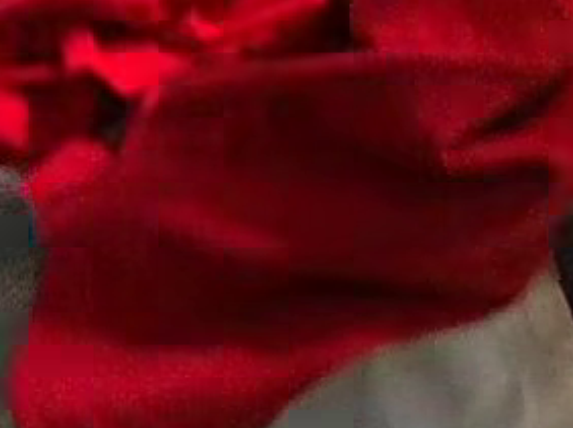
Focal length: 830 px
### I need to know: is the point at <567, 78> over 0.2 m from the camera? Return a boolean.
True

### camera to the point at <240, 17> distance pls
0.359 m, roughly.

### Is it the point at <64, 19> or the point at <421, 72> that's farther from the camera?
The point at <64, 19> lies farther out.

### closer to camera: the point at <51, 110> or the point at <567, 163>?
That's the point at <567, 163>.

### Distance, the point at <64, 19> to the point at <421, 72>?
0.190 m

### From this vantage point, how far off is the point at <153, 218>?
0.259 m, roughly.

